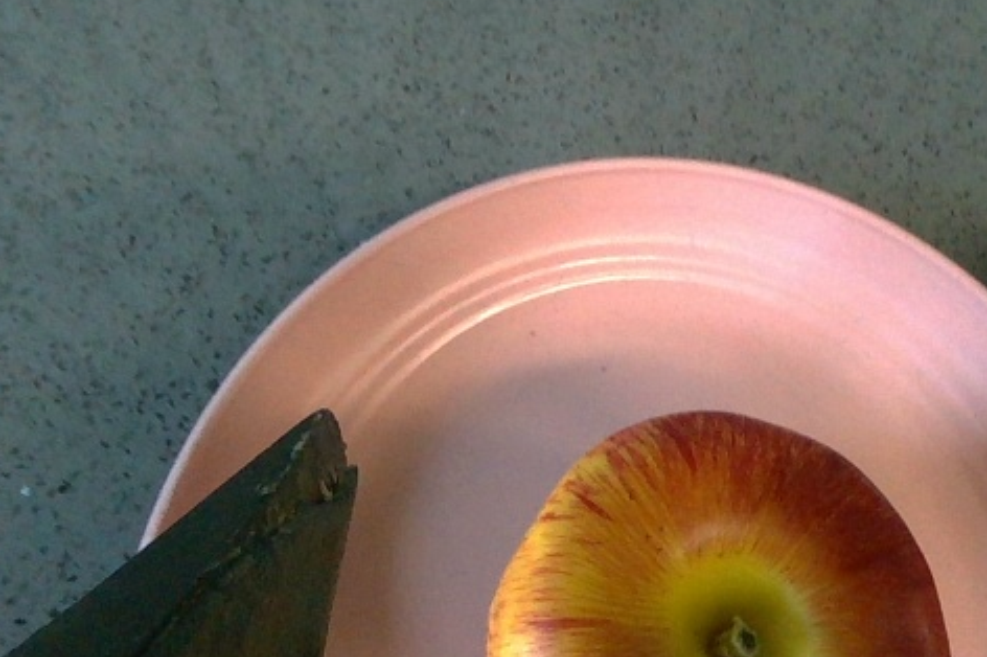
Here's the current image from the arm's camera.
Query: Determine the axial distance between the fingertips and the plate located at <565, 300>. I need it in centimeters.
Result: 9.4 cm.
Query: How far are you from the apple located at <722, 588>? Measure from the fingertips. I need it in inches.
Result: 1.3 in.
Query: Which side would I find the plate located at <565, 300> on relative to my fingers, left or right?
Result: Left.
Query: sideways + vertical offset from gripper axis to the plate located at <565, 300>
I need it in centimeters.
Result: Left: 1.9 cm; down: 4.5 cm.
